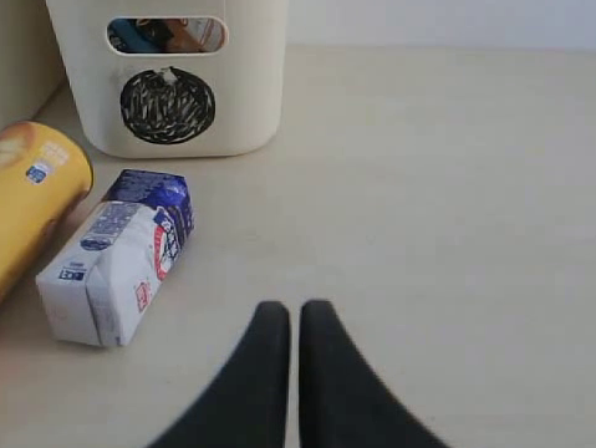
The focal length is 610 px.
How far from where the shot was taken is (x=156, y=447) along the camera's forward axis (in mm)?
72

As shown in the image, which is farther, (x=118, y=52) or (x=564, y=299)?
(x=118, y=52)

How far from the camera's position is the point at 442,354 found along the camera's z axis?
339 mm

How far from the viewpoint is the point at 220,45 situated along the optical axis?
431 mm

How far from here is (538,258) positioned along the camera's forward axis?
0.400m

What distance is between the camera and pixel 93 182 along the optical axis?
457 mm

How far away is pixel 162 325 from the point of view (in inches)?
13.83

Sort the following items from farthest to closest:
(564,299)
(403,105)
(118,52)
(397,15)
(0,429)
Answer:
(397,15) → (403,105) → (118,52) → (564,299) → (0,429)

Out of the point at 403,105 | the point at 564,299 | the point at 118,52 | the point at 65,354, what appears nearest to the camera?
the point at 65,354

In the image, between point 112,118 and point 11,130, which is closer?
point 11,130

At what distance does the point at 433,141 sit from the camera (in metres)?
0.509

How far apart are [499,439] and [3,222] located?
0.911ft

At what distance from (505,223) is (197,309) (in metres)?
0.219

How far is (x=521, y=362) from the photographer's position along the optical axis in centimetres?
33.6

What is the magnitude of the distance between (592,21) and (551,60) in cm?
5.7

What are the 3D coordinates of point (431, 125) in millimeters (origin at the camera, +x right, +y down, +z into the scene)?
(117, -87, 531)

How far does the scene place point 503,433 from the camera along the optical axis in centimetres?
30.3

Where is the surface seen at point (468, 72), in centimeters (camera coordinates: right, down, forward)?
(17.3, -15.3, 61.2)

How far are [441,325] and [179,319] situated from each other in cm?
14.9

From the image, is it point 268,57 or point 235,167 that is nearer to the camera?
point 268,57

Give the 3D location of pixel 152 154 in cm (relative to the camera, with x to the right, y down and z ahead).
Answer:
(-11.3, -5.4, 47.4)

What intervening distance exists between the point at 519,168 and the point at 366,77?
18.9 centimetres

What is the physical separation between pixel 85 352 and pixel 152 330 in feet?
0.118
